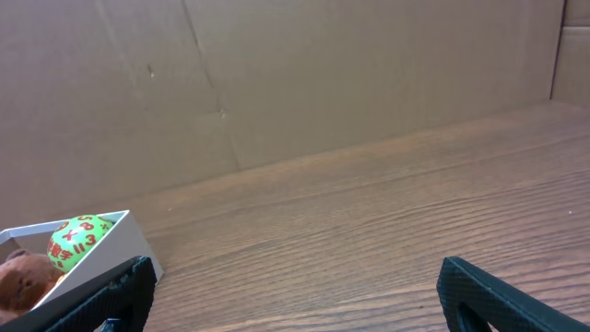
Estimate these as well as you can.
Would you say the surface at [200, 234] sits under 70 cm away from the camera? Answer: yep
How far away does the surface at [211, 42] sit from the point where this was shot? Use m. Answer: 0.534 m
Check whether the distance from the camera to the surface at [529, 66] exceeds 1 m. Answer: nope
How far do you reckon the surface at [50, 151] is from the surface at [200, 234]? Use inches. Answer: 15.9 in
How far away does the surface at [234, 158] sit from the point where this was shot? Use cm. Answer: 63.2 cm
